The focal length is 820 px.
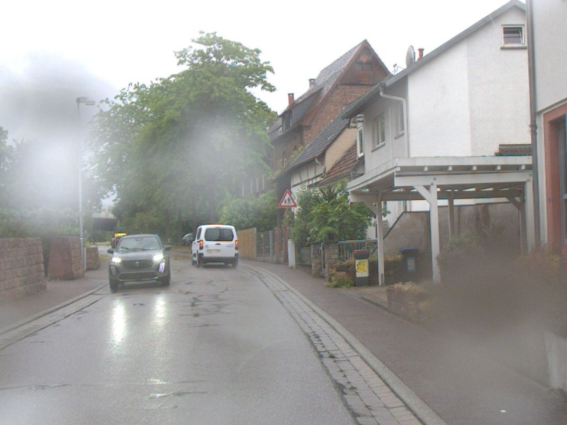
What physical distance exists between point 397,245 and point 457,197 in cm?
220

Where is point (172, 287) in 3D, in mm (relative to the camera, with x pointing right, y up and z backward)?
(-3144, -2032, -23045)

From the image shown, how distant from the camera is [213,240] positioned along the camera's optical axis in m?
34.8

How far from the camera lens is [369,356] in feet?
32.3

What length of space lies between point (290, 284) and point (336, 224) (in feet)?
12.1

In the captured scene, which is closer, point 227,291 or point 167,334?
point 167,334

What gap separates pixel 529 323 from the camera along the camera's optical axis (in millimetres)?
8275

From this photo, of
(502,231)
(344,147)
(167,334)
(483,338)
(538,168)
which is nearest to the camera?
(483,338)

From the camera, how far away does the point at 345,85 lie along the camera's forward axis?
2810 inches

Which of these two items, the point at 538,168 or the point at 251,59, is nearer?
the point at 538,168

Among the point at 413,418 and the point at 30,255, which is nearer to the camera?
the point at 413,418

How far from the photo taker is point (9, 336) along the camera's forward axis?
13065mm

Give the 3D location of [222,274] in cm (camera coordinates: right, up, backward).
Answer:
(-214, -209, -2891)

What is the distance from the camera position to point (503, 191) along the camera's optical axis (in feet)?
70.9

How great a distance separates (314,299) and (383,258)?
374cm

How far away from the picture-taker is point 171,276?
24883 mm

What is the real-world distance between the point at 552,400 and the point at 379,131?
81.6ft

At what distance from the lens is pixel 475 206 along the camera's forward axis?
22.7m

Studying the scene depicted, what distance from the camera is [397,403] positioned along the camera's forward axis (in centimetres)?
739

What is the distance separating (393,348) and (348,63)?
6311 centimetres

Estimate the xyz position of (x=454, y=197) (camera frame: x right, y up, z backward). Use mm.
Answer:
(4487, 380, -21353)

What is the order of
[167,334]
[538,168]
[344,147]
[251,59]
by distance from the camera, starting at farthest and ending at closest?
[251,59] > [344,147] > [538,168] > [167,334]

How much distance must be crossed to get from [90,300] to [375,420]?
14.9 metres
